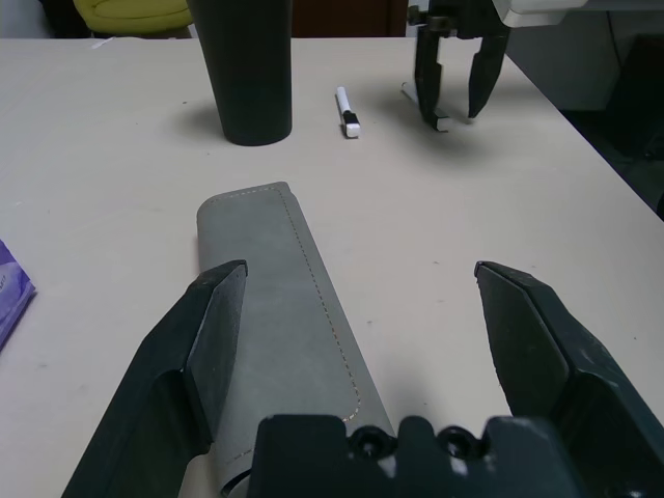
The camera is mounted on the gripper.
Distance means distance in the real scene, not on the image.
Input: How far from the point at (352, 97) is the point at (15, 301)?
Output: 34.2 centimeters.
Input: What distance is the case @ (279, 301) from the camera at?
Output: 16.9 centimeters.
Input: What's the depth of the point at (15, 301) in this frame?
Output: 19.2 centimeters.
Input: ok so the point at (352, 97) and the point at (521, 404), which one is further away from the camera in this shot
Output: The point at (352, 97).
Input: What's the camera depth reading for the point at (302, 259)?
Output: 19.0 centimeters.
Input: Let me know the depth of the point at (35, 271).
Output: 22.7 centimeters.
Input: Need to know if the point at (296, 380) is further from the camera than the point at (509, 215).
Output: No.
Input: If you stretched a string from the case @ (279, 301) straight to the point at (521, 404), how long would it be?
Output: 10.1 centimeters.
